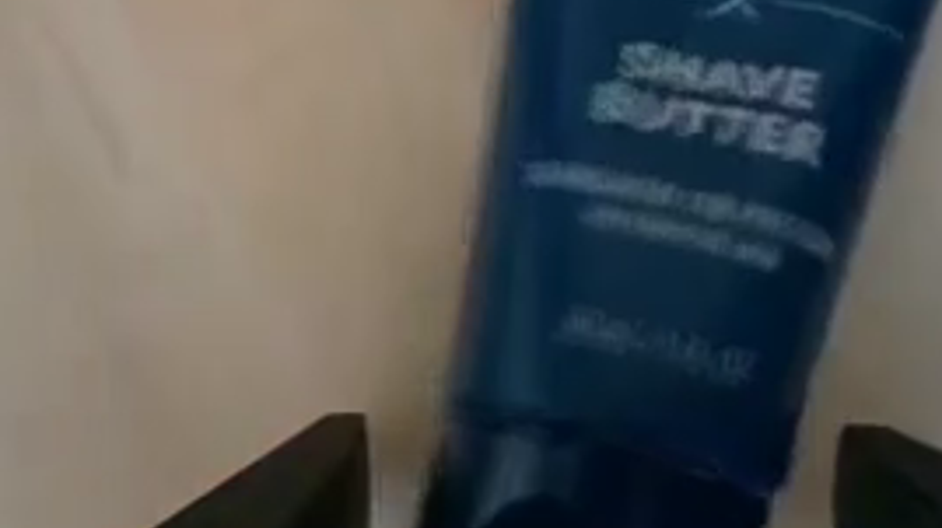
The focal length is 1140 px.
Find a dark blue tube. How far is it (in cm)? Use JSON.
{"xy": [726, 155], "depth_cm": 9.1}
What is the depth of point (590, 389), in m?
0.09
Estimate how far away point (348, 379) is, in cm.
11.1
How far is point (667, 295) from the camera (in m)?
0.09
